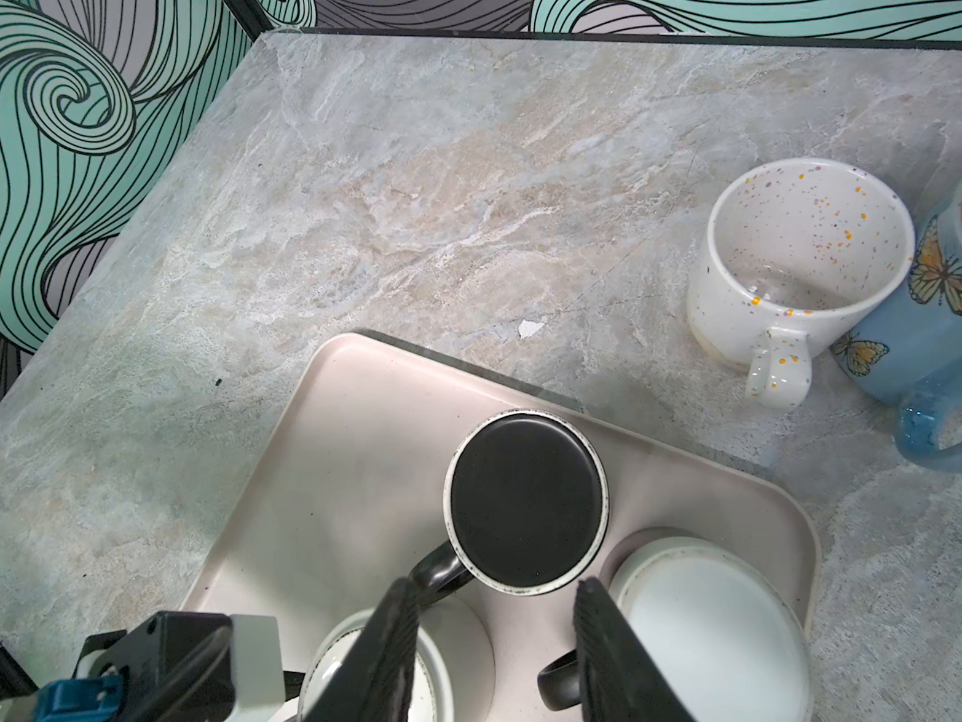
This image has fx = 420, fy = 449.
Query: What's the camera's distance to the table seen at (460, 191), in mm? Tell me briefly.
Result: Its depth is about 406 mm.
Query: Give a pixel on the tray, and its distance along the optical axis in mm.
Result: (332, 446), 340 mm
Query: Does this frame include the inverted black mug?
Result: Yes
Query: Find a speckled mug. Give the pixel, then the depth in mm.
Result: (799, 241), 267 mm
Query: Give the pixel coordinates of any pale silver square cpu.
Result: I can't tell, because I don't see any pale silver square cpu.
